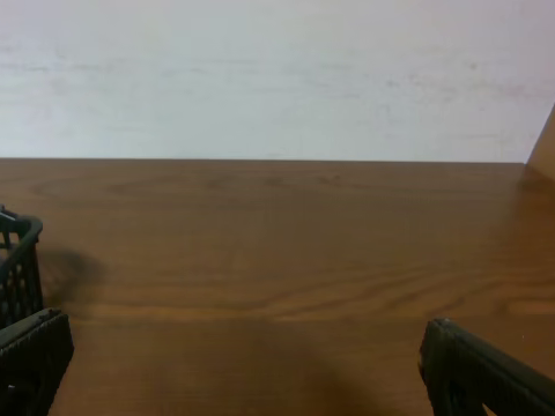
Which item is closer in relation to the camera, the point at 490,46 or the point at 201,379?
the point at 201,379

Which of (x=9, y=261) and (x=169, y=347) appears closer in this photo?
(x=9, y=261)

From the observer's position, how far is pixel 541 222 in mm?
522

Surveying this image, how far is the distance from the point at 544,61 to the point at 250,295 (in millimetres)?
598

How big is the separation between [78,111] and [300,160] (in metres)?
0.36

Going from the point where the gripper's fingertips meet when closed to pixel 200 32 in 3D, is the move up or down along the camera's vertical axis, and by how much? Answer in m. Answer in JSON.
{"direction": "up", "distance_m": 0.277}

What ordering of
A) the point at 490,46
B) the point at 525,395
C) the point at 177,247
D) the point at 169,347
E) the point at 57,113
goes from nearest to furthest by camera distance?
the point at 525,395, the point at 169,347, the point at 177,247, the point at 57,113, the point at 490,46

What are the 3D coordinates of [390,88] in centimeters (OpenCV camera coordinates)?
(17.3, -18.6, 59.7)

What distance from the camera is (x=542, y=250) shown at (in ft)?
1.52

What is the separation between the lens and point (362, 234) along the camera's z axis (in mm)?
460

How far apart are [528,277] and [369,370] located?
0.767 feet

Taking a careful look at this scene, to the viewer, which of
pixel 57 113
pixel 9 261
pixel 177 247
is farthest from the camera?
pixel 57 113

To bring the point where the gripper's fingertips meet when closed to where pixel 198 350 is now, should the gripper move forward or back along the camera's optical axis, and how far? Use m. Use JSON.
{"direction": "forward", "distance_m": 0.198}

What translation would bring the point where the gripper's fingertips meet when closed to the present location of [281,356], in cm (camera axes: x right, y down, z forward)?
(1.2, 8.2, 20.2)

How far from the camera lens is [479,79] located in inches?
24.17

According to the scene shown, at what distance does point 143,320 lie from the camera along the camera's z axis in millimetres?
312

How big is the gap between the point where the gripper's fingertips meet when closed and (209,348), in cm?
22.0

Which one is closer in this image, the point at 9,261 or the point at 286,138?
the point at 9,261

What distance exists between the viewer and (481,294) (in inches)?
15.14

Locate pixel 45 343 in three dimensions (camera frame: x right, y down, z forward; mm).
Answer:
(-54, 32, 82)

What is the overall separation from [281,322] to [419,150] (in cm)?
45.5

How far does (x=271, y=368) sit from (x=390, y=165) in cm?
45.3

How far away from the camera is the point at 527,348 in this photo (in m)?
0.33

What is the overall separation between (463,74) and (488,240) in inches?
11.14

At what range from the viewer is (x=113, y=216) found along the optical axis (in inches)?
17.47

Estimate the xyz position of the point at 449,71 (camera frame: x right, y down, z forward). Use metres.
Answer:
(0.262, -0.211, 0.599)

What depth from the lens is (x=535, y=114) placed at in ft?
2.17
